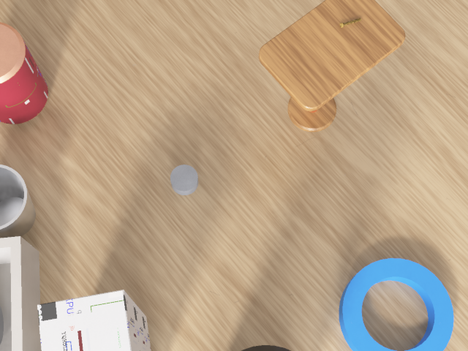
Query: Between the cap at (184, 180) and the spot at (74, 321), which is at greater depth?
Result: The cap at (184, 180)
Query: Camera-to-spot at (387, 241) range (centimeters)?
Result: 77.2 centimetres
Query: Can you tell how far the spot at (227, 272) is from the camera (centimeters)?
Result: 75.7 centimetres
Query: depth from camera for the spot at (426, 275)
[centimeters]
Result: 73.7 centimetres
